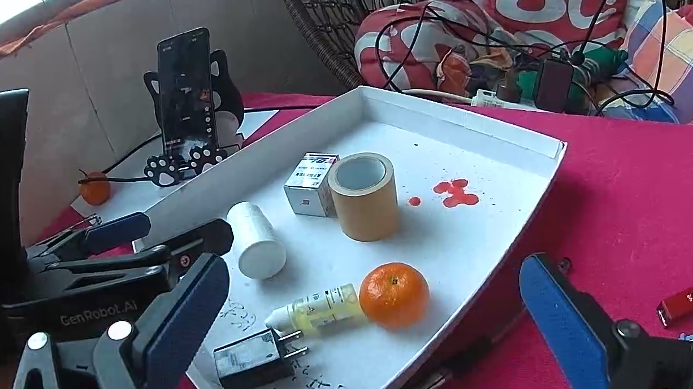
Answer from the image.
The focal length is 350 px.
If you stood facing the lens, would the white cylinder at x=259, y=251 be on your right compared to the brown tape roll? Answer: yes
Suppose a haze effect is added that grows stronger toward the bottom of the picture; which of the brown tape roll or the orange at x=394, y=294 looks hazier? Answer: the orange
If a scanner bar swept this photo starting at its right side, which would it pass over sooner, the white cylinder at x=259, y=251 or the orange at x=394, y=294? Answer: the orange
